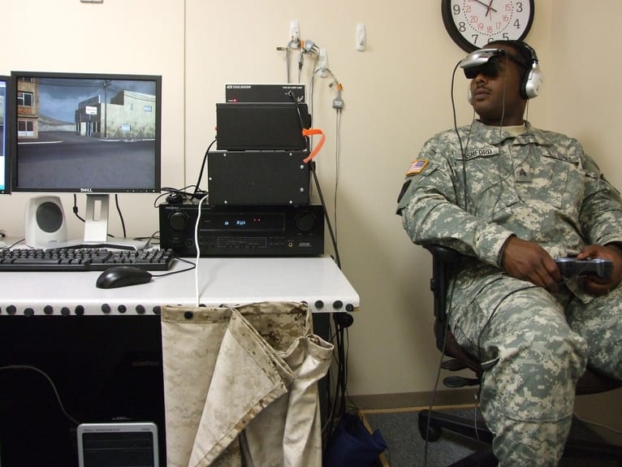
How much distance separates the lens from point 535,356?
0.93 metres

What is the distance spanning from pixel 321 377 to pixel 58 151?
3.28 ft

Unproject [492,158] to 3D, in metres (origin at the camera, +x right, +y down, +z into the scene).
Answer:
(0.57, -0.23, 1.37)

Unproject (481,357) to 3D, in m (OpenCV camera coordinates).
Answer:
(0.42, 0.31, 1.09)

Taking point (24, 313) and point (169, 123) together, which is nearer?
point (24, 313)

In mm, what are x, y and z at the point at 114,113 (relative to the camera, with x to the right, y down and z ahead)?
(-563, -344, 1251)

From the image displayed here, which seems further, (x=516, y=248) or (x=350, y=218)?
(x=350, y=218)

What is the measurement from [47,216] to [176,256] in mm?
396

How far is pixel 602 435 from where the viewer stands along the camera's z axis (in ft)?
5.16

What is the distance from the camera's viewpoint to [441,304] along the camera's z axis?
3.99ft

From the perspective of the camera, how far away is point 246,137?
3.95ft

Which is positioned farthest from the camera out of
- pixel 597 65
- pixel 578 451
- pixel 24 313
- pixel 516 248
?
pixel 597 65

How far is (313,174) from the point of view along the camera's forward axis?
1.41 meters

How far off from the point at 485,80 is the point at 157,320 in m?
1.36

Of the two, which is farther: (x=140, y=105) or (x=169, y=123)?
(x=169, y=123)

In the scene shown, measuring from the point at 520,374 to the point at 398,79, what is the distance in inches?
47.3

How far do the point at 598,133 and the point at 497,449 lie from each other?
1.21 metres

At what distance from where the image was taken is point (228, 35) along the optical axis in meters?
1.62

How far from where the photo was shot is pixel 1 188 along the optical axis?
1257 millimetres

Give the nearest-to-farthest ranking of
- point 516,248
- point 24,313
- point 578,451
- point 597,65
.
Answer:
1. point 24,313
2. point 516,248
3. point 578,451
4. point 597,65

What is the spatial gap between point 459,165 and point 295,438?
3.12ft

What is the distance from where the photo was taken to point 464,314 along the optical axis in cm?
117

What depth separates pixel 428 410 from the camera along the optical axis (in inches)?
63.3
